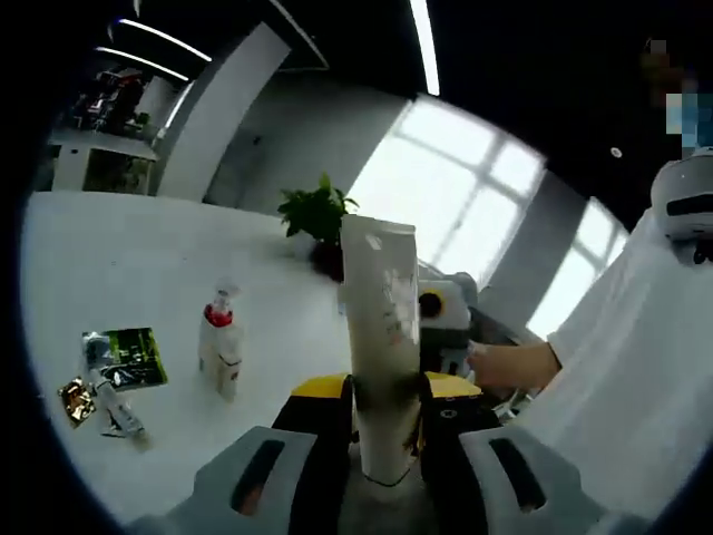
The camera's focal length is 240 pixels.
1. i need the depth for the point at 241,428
Estimated at 0.24m.
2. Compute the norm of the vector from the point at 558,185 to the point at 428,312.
Around 2.54m, point to point.
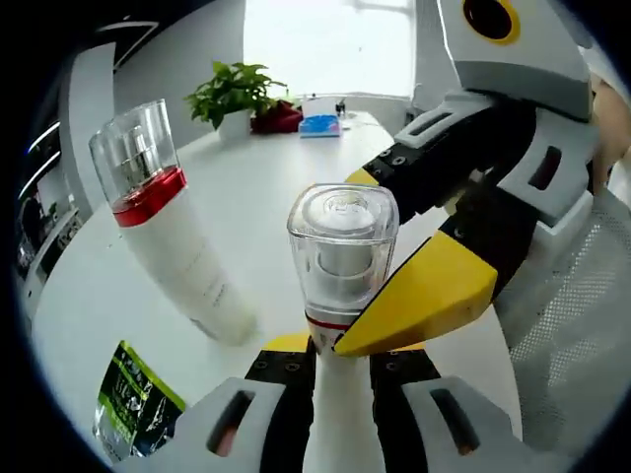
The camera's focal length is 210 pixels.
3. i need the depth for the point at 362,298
Estimated at 0.06m.
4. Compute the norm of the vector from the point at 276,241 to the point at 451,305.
Around 0.21m, point to point.
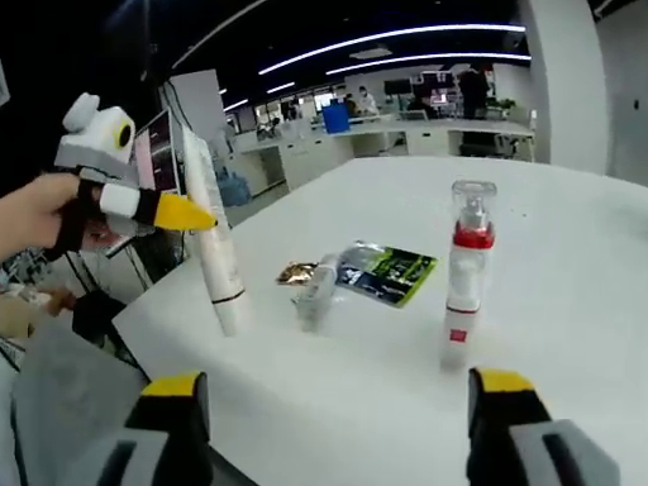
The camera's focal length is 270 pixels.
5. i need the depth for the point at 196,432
Estimated at 0.06m.
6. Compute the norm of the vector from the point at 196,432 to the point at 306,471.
Around 0.16m, point to point.
